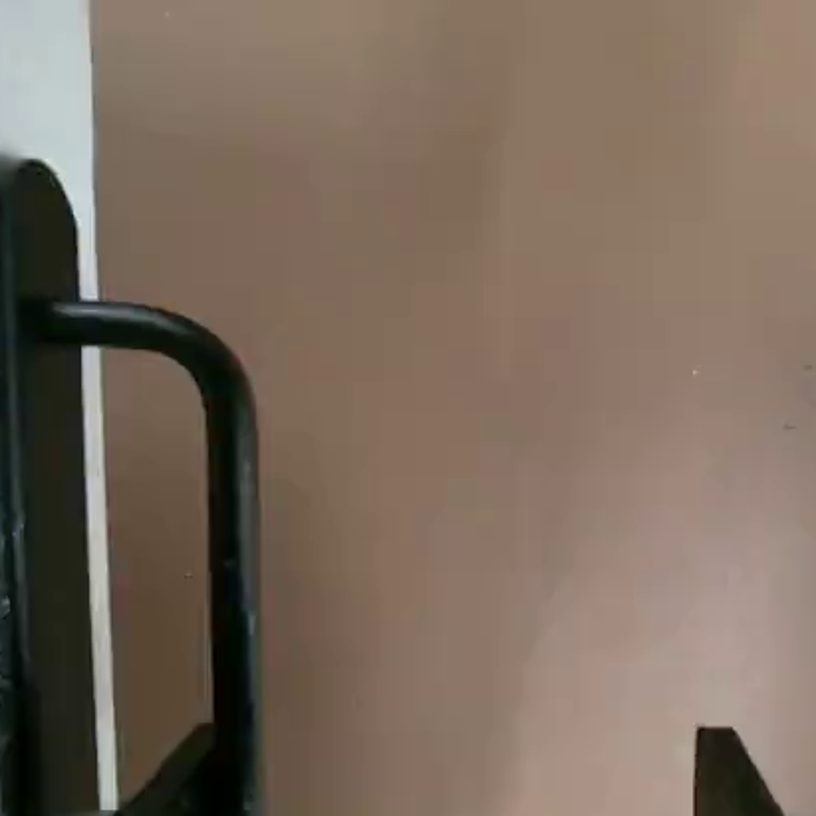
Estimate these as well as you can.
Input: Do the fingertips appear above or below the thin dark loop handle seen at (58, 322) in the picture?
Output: below
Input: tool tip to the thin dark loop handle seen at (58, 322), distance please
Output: 0.105 m
